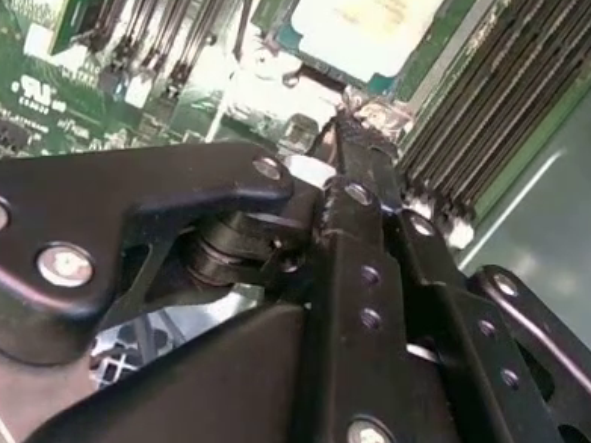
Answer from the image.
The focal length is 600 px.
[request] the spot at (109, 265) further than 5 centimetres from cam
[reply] yes
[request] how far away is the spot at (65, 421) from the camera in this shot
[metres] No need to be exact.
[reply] Its depth is about 0.06 metres.
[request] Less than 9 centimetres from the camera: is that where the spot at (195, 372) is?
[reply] yes
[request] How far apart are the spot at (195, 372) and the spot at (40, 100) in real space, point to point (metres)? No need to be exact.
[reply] I'd say 0.19 metres.
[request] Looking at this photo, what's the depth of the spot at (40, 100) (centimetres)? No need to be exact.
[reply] Estimated at 23 centimetres.
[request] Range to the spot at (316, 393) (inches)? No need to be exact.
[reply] I'd say 3 inches.
